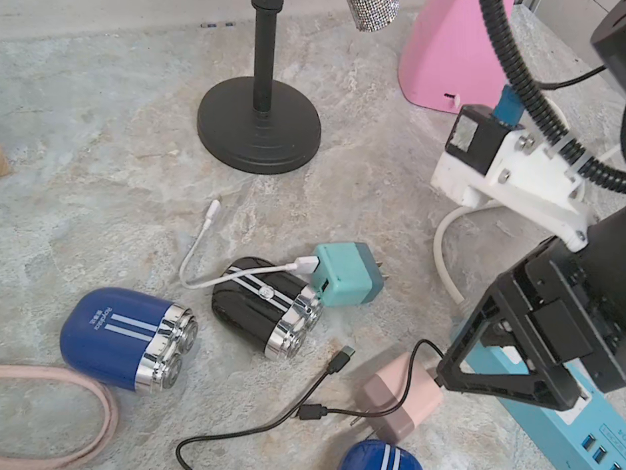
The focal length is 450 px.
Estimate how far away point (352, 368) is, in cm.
33.0
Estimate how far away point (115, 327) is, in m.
0.275
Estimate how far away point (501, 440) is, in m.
0.327
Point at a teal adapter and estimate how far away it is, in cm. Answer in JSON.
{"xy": [348, 281], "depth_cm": 32.9}
